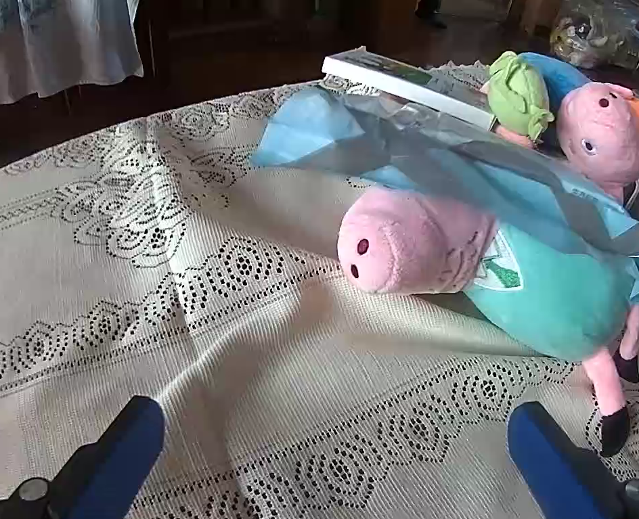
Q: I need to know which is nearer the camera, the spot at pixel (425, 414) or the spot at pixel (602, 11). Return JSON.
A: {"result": "spot at pixel (425, 414)"}
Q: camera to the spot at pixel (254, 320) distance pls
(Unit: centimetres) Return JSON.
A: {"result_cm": 23.8}
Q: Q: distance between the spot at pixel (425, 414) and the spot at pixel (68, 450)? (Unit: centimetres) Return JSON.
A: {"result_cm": 19.8}
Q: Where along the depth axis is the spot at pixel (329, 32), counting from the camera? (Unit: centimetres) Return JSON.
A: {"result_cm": 185.4}
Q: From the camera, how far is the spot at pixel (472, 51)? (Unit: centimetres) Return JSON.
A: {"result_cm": 219.4}
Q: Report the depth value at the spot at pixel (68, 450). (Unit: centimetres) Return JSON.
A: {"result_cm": 17.6}
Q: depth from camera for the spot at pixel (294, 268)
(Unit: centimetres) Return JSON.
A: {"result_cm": 25.7}
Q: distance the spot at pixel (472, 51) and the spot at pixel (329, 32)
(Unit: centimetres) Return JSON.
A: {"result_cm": 94.9}
